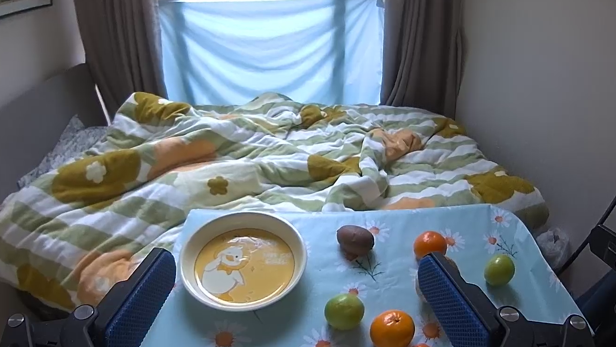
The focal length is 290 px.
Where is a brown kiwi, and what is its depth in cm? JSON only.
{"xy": [354, 239], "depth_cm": 44.5}
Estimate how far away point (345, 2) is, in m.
1.410
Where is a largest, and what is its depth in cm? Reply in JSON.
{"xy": [392, 330], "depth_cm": 29.2}
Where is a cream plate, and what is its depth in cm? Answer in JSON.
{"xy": [188, 252], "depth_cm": 42.7}
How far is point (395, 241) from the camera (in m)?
0.478
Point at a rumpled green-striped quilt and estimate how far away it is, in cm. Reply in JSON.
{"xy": [254, 159], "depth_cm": 100.0}
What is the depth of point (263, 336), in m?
0.335
